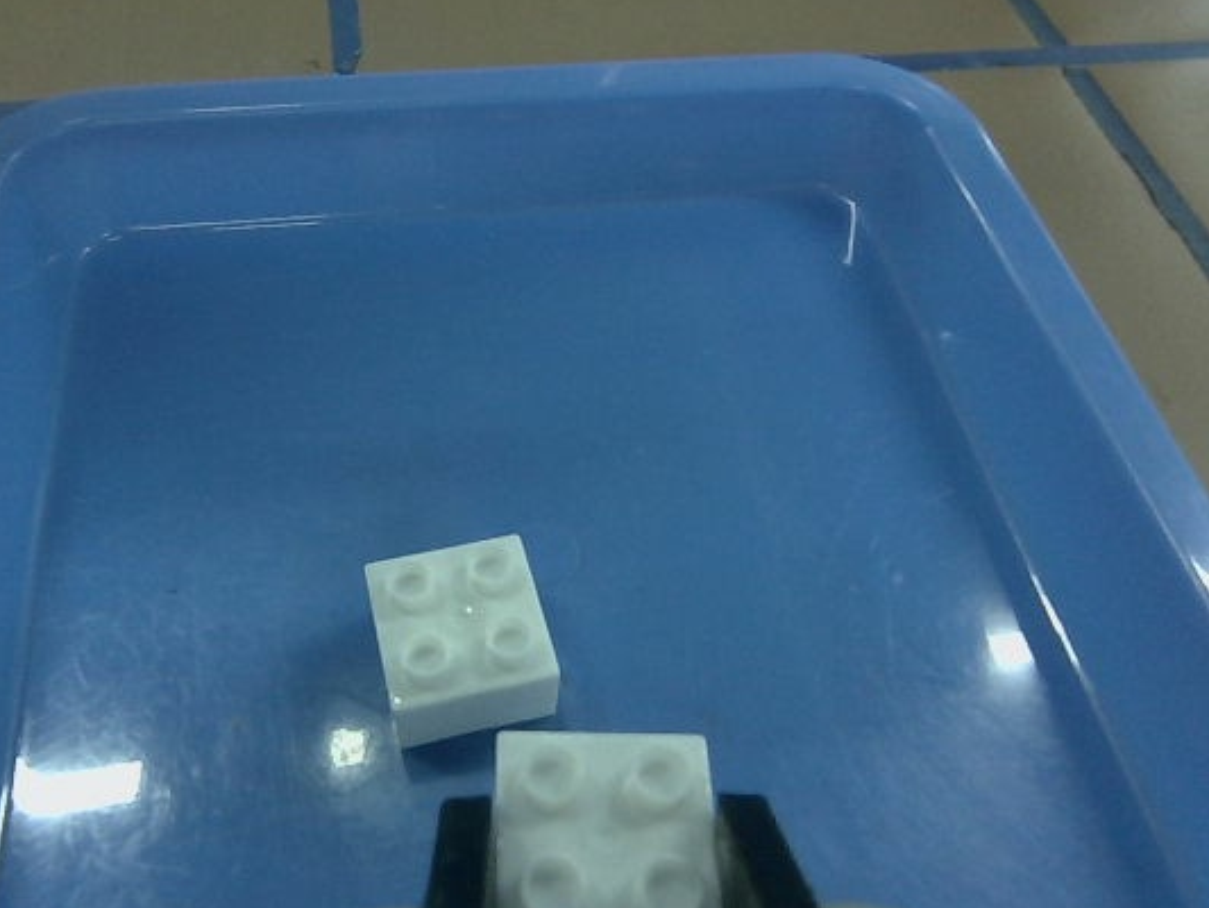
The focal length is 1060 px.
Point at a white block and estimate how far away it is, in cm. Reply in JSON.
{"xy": [468, 661], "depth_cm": 19.8}
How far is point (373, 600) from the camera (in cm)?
20.4
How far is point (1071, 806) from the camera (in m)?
0.205
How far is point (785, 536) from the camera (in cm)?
23.9
